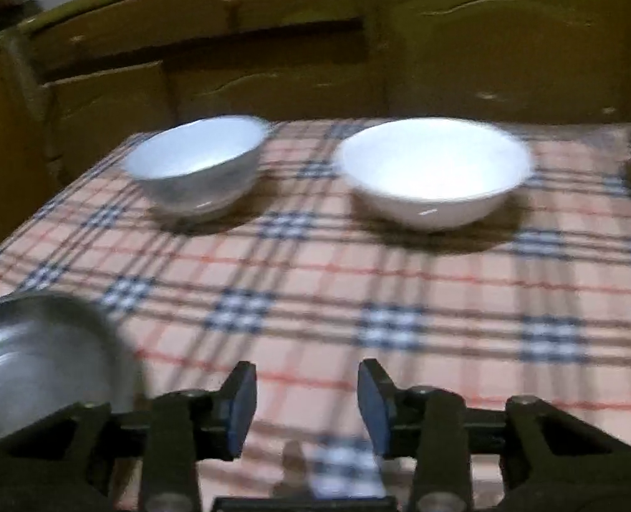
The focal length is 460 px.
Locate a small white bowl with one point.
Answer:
(196, 165)

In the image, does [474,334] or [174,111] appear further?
[174,111]

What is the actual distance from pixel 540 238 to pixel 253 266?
0.731 feet

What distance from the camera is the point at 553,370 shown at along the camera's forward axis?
9.08 inches

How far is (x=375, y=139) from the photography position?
394 millimetres

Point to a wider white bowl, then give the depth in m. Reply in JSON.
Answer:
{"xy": [434, 170], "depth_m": 0.392}

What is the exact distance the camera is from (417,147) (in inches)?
15.71

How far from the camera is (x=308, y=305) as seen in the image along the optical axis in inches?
12.02

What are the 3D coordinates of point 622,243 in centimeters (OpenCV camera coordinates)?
(24.5, -1.1, 31.2)

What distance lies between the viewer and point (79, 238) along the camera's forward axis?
416 millimetres

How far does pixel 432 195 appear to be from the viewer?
386 millimetres

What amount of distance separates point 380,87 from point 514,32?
22.8cm

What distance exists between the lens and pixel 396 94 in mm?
679

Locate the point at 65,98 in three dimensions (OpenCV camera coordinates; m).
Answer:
(-0.547, -0.349, 0.874)

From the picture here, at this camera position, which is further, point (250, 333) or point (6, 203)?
point (6, 203)

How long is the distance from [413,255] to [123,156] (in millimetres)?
435

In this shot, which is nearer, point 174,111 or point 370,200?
point 370,200

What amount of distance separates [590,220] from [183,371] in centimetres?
33.6

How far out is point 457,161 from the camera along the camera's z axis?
38.7cm
